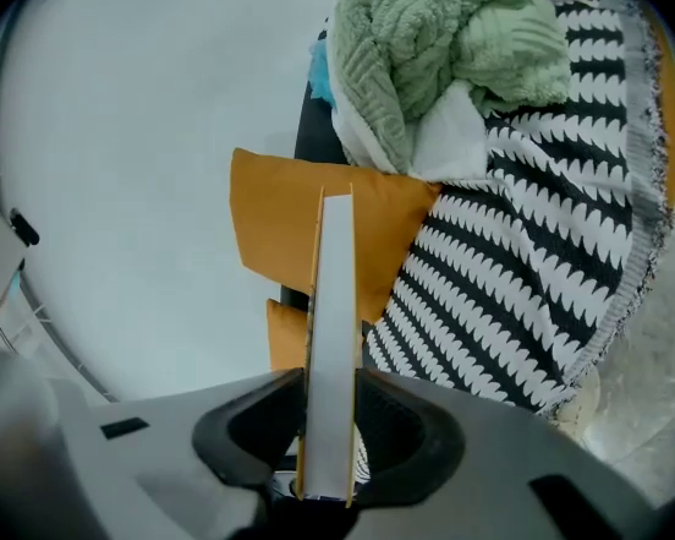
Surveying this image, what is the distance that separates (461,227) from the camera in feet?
0.72

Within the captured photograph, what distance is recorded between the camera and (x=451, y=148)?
0.19 metres

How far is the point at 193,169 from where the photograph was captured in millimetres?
412

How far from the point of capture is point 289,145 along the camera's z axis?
425 millimetres

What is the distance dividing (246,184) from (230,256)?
0.864ft

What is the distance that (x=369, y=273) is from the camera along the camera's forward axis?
1.200 feet

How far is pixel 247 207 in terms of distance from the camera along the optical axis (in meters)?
0.40

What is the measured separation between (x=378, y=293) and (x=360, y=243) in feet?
0.40

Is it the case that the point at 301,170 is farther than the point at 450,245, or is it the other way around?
the point at 301,170

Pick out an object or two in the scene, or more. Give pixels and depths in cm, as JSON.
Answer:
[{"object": "book", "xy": [333, 312], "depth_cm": 12.0}]

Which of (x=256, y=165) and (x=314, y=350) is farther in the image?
(x=256, y=165)

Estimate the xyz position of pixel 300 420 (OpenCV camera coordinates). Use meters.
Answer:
(-0.023, 0.095, 0.095)

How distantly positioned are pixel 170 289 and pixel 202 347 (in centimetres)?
32.0

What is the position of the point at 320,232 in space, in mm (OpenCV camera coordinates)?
(-13, -31, 148)

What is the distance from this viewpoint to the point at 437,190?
257 millimetres

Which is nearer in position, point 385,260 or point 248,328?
point 385,260

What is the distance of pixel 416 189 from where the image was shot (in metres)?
0.27

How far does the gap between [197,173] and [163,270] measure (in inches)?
15.46
